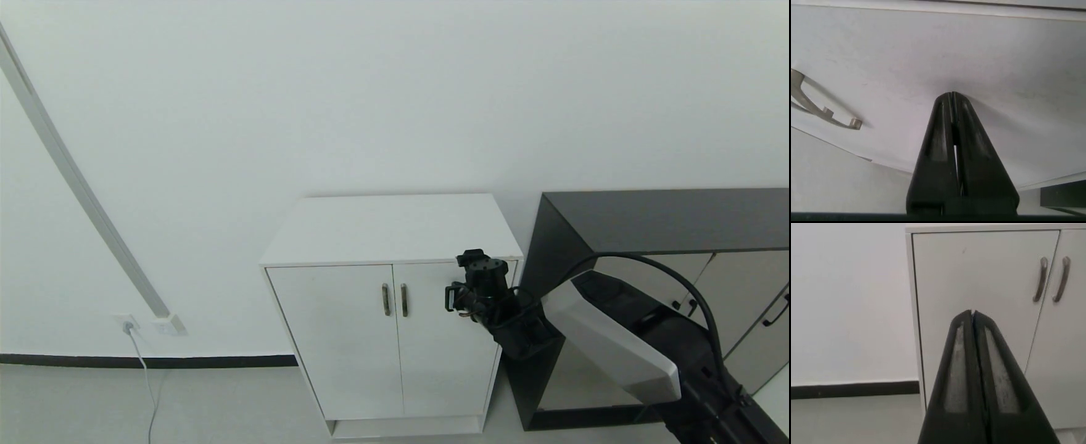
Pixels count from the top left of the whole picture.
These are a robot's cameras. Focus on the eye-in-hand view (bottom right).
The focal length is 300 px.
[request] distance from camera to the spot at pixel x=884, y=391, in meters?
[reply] 1.215 m
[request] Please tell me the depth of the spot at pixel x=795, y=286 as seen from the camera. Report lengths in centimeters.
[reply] 90.0 cm
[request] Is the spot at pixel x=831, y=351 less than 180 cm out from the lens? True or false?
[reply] true
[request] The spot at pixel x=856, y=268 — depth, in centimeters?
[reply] 86.9 cm
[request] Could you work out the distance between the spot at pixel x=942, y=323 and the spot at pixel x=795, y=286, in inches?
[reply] 20.4 in
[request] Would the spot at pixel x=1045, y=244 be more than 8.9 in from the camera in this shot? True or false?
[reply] true
